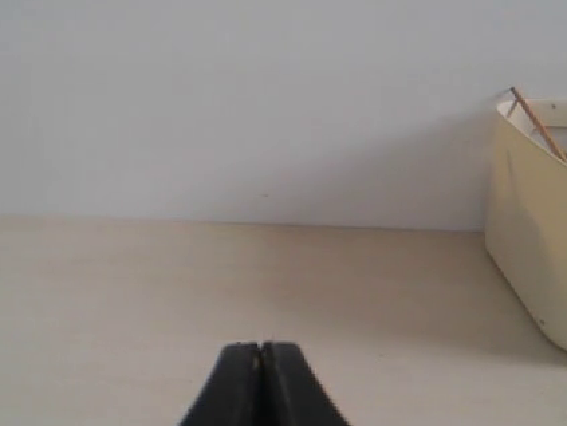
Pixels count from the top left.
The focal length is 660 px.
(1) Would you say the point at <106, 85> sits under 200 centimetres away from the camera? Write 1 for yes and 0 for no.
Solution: 1
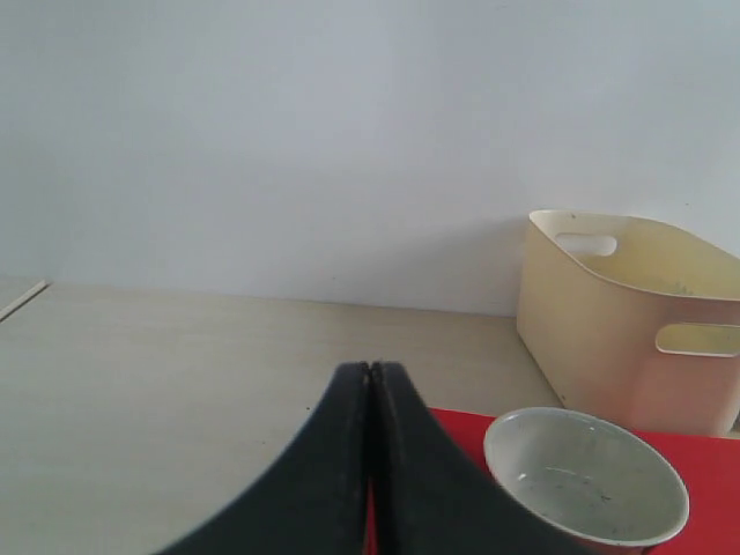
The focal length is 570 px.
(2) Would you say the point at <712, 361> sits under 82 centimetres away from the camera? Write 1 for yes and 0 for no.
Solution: 1
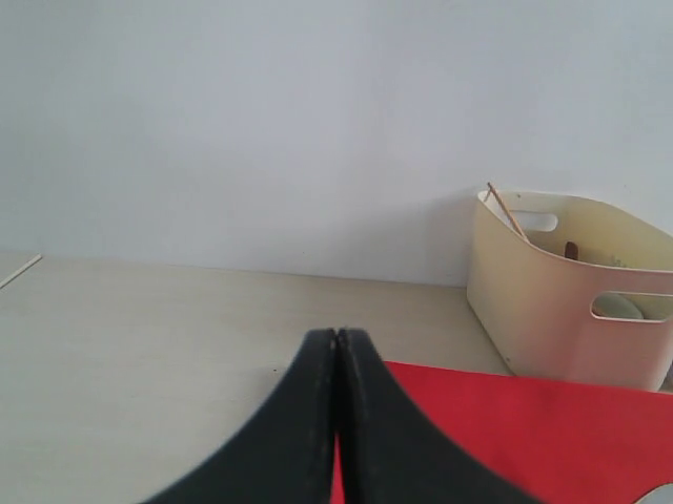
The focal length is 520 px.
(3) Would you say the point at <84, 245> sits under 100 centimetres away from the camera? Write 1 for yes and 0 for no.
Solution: 1
